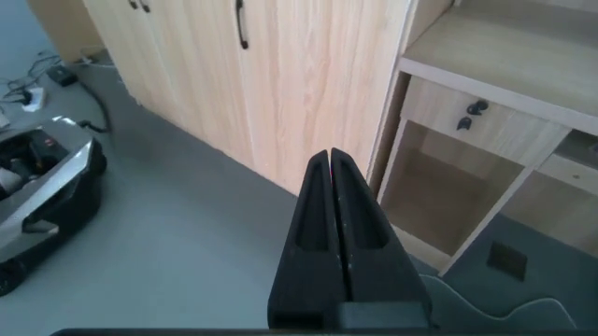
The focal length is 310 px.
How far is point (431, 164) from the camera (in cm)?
115.0
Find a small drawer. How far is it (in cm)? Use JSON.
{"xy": [519, 136], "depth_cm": 59.8}
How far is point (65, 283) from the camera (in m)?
0.984
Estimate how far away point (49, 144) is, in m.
1.046
